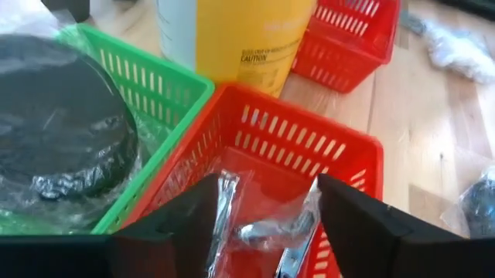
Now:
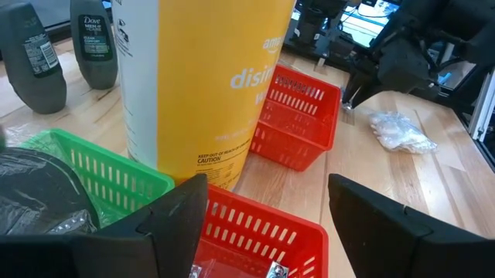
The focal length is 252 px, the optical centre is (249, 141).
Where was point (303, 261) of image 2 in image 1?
[351, 175]
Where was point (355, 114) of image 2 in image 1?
[409, 38]
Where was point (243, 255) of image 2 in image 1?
[282, 170]
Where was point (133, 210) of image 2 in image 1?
[168, 119]
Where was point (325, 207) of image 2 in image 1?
[371, 131]
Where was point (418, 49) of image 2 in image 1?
out of view
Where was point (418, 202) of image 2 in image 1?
[479, 136]
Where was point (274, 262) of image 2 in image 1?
[316, 179]
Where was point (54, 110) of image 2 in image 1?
[82, 19]
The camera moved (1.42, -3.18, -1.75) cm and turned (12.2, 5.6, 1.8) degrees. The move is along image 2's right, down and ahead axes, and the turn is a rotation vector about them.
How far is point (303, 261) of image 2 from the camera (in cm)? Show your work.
In image 1: (351, 175)
Lens distortion: small
With the camera's turn undone = (351, 175) rotated by (-12.2, -5.6, -1.8) degrees = (330, 227)
Shift in y = 227 − 261 = -34 px
Pixels from centre = 227 − 141 = 86 px
Depth = (focal length × move down − pixels from centre × move ahead) / shift = (252 × (-3.18) − 86 × (-1.75)) / (-34) = (-801.36 − (-150.5)) / (-34) = -650.86 / (-34) = 19.1 cm
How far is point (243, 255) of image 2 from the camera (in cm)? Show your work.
In image 1: (282, 170)
Lens distortion: small
With the camera's turn undone = (282, 170) rotated by (-12.2, -5.6, -1.8) degrees = (260, 225)
Shift in y = 225 − 255 = -30 px
Pixels from centre = 225 − 141 = 84 px
Depth = (focal length × move down − pixels from centre × move ahead) / shift = (252 × (-3.18) − 84 × (-1.75)) / (-30) = (-801.36 − (-147)) / (-30) = -654.36 / (-30) = 21.8 cm
